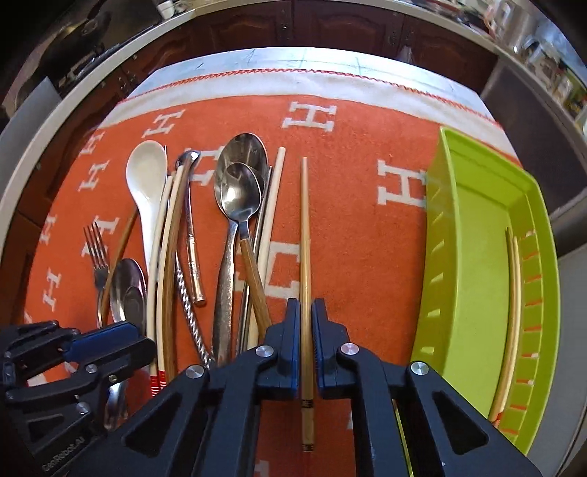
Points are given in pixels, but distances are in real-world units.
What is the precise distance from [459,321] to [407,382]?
0.090 m

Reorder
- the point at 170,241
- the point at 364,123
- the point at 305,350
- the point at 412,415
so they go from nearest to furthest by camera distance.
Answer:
1. the point at 412,415
2. the point at 305,350
3. the point at 170,241
4. the point at 364,123

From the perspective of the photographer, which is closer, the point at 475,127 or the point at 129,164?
the point at 129,164

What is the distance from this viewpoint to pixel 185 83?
0.752ft

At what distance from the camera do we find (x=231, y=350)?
4.64 inches

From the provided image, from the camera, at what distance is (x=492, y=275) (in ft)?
0.423

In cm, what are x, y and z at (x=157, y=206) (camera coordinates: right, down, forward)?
(-11.3, -3.5, 14.7)

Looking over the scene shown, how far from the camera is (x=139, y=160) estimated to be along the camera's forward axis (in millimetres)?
145

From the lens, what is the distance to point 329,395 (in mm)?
66

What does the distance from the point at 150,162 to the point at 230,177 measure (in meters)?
0.089

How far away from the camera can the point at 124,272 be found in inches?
5.13

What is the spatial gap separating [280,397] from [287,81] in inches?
11.32

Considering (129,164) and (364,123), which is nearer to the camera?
(129,164)

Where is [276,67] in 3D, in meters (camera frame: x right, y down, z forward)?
(-0.036, -0.249, 0.231)

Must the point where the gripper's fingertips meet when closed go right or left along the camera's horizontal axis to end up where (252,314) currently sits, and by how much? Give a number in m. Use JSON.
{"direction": "left", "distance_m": 0.030}

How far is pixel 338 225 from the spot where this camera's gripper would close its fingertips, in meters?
0.059

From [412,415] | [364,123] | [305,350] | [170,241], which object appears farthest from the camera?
[364,123]

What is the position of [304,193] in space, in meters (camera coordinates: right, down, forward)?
(0.001, -0.038, 0.148)

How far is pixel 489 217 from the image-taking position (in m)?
0.146

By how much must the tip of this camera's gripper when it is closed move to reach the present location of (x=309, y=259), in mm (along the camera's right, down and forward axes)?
(3, -32, 4)

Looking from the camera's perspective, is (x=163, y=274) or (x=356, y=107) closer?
(x=163, y=274)

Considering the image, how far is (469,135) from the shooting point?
185 millimetres

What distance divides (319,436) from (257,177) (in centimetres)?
16.9

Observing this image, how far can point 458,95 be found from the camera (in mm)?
227

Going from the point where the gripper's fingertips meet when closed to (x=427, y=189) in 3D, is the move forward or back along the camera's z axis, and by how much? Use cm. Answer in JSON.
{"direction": "forward", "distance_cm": 2.0}

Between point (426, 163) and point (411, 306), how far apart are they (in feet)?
0.404

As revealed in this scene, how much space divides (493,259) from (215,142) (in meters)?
0.256
